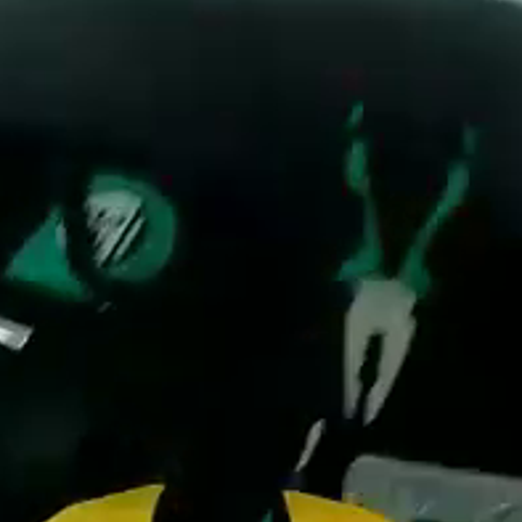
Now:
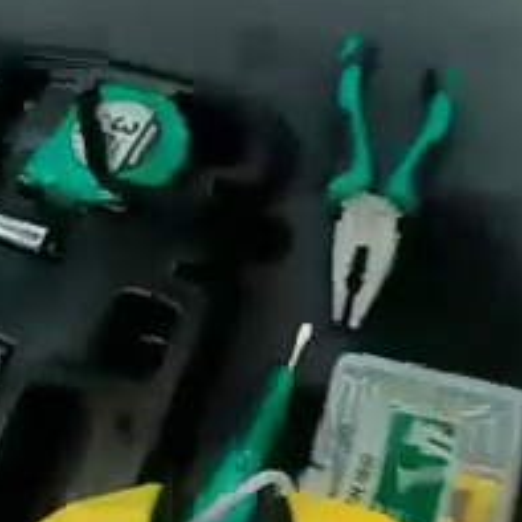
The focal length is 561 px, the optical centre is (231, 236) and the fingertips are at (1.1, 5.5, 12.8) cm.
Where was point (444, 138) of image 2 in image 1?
[462, 207]
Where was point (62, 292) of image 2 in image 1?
[48, 396]
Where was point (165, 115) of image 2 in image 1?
[154, 205]
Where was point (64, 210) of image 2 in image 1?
[49, 309]
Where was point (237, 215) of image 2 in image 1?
[233, 312]
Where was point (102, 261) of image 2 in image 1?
[88, 363]
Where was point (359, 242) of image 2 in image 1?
[371, 331]
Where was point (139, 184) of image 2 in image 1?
[125, 281]
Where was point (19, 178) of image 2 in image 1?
[6, 274]
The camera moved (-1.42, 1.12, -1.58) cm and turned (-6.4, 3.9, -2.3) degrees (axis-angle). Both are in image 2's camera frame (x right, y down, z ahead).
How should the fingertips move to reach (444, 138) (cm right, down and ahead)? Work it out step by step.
Same point in image 1: (462, 207)
Lens distortion: significant, but it mostly cancels in the depth
Without the rotation = (462, 207) rotated by (6.4, -3.9, 2.3) degrees = (423, 154)
Parallax in x = 423 − 444 = -21 px
Pixels from centre = 423 − 231 = 192 px
Depth = (focal length × move right − pixels from centre × move ahead) ÷ parallax = (561 × (-1.42) − 192 × (-1.58)) ÷ (-21) = (-796.62 − (-303.36)) ÷ (-21) = -493.26 ÷ (-21) = 23.5 cm
Right of the camera ≈ 9.5 cm
Down from the camera ≈ -4.4 cm
From the fingertips = (right, down, depth) − fingertips = (9.5, -4.4, 23.5) − (1.1, 5.5, 12.8) = (8.4, -9.9, 10.7) cm
Would closing now pinch that exact spot? no
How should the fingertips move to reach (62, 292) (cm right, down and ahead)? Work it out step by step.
Same point in image 1: (48, 396)
Lens distortion: too large to triangulate
Depth ≈ 18.7 cm
Right of the camera ≈ -5.8 cm
Down from the camera ≈ 2.0 cm
From the fingertips = (right, down, depth) − fingertips = (-5.8, 2.0, 18.7) − (1.1, 5.5, 12.8) = (-6.9, -3.5, 5.9) cm
Would closing now pinch that exact spot? no
